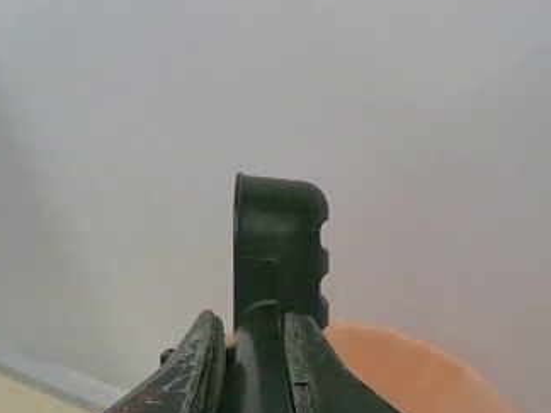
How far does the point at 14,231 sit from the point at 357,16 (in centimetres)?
45.6

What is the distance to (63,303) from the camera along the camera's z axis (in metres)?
0.73

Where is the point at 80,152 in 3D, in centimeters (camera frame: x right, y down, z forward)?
(-18.4, -5.1, 63.5)

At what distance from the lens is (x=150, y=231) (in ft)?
2.08

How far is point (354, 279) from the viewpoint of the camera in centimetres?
55.0

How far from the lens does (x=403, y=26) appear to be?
1.496 ft

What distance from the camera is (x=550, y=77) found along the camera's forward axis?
1.394ft

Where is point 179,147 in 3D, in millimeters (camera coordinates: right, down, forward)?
(-83, -51, 581)

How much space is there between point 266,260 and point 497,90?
315 millimetres

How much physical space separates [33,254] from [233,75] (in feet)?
1.12

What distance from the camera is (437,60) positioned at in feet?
1.49

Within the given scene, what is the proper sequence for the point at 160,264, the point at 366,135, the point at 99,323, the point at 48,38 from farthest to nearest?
the point at 99,323
the point at 160,264
the point at 48,38
the point at 366,135

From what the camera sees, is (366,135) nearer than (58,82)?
Yes

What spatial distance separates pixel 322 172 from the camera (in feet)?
1.73

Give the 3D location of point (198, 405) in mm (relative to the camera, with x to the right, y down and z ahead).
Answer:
(-11, 29, 94)

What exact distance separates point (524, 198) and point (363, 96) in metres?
0.14

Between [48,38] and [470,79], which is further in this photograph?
[48,38]

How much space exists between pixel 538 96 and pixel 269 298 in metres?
0.32

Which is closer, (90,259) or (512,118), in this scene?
(512,118)

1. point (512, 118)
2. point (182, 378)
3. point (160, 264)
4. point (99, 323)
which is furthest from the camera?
point (99, 323)

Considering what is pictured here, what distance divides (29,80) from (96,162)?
3.84 inches

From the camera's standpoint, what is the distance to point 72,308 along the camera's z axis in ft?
2.40

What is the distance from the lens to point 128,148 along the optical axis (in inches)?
23.92
